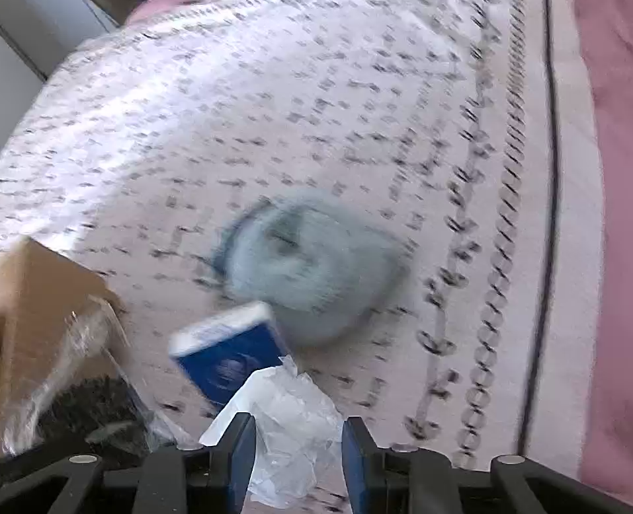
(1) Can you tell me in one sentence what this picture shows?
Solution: A gripper's dark jaws reach over a pale patterned cloth holding a crumpled white wad, a blue and white pack, a soft grey-blue bundle, a brown cardboard box and a clear plastic bag with dark contents.
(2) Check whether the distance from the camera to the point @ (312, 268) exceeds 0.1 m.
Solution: yes
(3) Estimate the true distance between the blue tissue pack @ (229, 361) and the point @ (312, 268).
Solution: about 0.062 m
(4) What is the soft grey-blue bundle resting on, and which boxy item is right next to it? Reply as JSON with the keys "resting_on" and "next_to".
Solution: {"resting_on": "pale patterned cloth", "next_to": "blue and white pack"}
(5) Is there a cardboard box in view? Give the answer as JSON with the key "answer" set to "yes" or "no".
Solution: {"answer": "yes"}
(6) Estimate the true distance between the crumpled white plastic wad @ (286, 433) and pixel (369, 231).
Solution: about 0.153 m
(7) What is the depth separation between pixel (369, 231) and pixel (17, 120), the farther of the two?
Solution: about 1.296 m
